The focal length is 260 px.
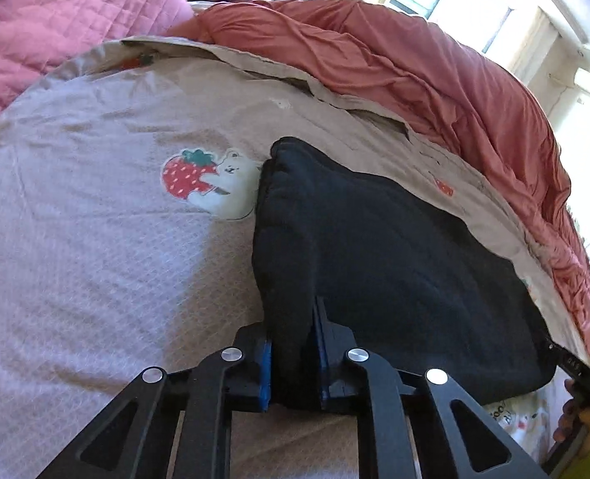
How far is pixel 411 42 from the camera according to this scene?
0.435 m

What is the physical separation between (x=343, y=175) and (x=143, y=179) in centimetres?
17.3

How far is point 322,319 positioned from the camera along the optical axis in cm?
9.9

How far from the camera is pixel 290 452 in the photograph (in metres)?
0.092

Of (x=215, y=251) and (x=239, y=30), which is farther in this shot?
(x=239, y=30)

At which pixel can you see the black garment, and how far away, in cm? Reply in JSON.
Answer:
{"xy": [377, 246], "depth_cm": 17.5}

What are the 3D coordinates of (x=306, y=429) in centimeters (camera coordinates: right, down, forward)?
(0.6, 9.3, 10.1)

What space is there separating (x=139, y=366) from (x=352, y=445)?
0.117 m

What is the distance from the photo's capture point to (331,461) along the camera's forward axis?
0.311 ft

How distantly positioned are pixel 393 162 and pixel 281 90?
228 millimetres

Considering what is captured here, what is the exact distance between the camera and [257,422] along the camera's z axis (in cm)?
9.8

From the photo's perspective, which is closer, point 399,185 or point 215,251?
point 215,251

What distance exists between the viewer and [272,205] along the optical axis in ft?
0.536

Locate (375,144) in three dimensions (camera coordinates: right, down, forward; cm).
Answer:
(13.2, -15.7, 38.9)

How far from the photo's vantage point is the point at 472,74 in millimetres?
432

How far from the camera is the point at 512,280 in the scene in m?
0.286

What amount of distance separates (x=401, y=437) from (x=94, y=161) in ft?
0.844

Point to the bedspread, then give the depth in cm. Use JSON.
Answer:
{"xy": [84, 250], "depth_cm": 11.9}

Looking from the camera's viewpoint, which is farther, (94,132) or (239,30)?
(239,30)
